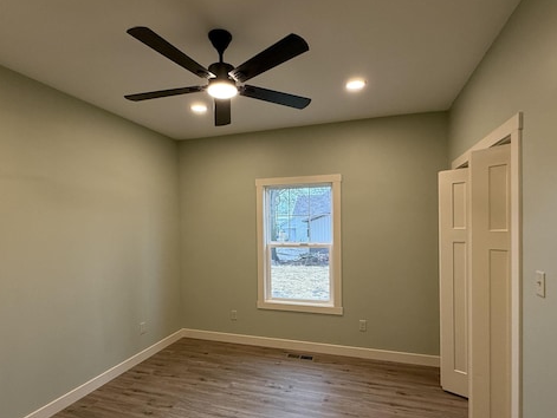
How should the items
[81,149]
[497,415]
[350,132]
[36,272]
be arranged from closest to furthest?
[497,415] → [36,272] → [81,149] → [350,132]

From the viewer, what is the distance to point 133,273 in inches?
134

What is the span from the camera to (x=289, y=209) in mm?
4002

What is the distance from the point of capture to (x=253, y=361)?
11.1 feet

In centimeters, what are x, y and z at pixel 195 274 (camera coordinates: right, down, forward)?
(-113, 91, 418)

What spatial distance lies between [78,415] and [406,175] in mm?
3799

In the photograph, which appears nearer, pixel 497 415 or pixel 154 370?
pixel 497 415

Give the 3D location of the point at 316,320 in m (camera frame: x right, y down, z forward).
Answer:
(0.45, 1.36, 3.68)

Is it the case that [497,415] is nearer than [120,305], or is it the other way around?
[497,415]

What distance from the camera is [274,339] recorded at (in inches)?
150

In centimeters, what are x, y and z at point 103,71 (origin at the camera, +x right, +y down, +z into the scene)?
(-131, -102, 240)

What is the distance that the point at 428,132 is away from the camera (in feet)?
11.2

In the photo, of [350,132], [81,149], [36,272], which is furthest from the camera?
[350,132]

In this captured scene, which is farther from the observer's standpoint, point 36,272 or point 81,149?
point 81,149

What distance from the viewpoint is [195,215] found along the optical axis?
13.8 feet

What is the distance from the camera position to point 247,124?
370 cm

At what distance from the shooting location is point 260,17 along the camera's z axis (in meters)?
1.84

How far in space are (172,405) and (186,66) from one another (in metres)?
2.60

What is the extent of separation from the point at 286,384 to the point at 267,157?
255 centimetres

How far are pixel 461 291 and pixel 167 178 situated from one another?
3.51 m

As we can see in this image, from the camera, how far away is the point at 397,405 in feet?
8.28

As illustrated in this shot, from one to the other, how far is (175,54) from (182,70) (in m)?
0.82

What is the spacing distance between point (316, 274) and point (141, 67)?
110 inches
